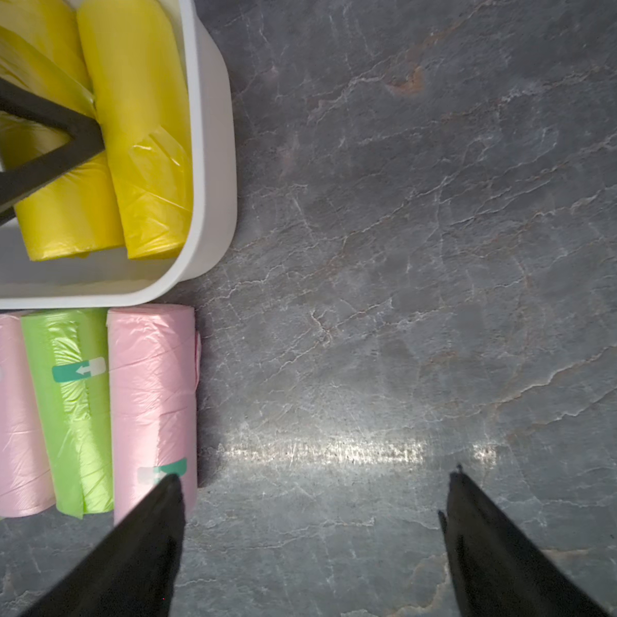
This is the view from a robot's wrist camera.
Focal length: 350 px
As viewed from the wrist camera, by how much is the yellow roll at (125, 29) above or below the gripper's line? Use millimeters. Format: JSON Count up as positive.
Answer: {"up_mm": 125}
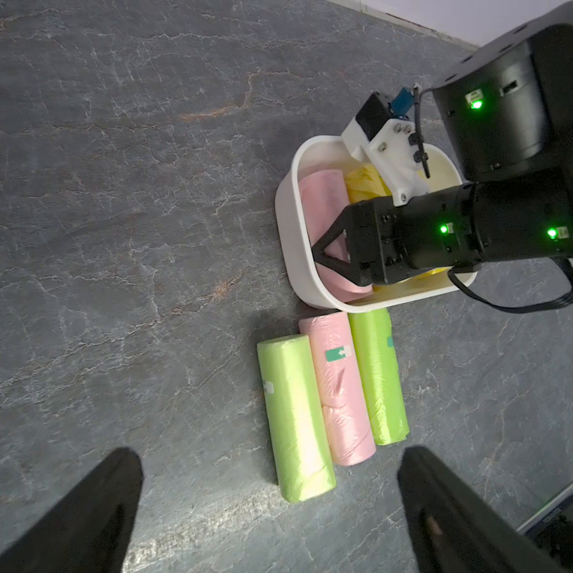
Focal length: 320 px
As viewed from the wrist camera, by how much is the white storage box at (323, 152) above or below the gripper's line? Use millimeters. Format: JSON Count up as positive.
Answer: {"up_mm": 53}
